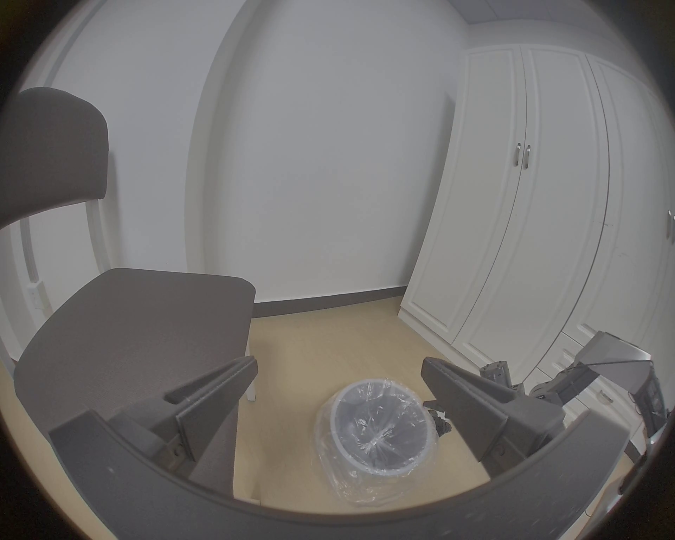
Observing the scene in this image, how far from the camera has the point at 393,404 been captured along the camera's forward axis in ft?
1.270

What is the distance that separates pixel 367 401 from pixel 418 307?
0.753 m

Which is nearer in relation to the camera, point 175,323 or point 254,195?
point 175,323

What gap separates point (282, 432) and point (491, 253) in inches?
41.17

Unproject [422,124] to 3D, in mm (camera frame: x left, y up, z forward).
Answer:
(-513, 886, 856)

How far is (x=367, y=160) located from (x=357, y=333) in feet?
2.928

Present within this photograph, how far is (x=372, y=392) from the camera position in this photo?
0.403 m

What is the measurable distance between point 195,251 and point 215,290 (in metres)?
0.314

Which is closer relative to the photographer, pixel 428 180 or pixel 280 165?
pixel 280 165

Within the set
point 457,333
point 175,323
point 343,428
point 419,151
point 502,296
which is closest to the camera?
point 175,323

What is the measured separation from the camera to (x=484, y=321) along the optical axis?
68.3 centimetres

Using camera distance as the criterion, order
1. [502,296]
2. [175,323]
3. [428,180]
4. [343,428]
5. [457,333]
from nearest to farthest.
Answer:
[175,323], [343,428], [502,296], [457,333], [428,180]

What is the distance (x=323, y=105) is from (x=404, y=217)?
30.86 inches

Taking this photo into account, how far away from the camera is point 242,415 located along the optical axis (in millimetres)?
430

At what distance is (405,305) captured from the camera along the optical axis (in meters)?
1.106

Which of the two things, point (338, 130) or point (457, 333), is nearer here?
point (338, 130)

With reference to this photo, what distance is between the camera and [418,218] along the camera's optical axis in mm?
1179

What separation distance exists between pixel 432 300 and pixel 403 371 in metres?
0.422

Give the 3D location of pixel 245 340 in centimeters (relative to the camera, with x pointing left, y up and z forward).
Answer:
(12.2, -9.2, 21.5)

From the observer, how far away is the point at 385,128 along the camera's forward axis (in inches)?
30.38

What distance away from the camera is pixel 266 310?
88.7 centimetres

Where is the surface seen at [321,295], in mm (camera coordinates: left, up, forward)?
(94, -142, 1032)

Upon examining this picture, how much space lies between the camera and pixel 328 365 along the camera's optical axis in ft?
2.323
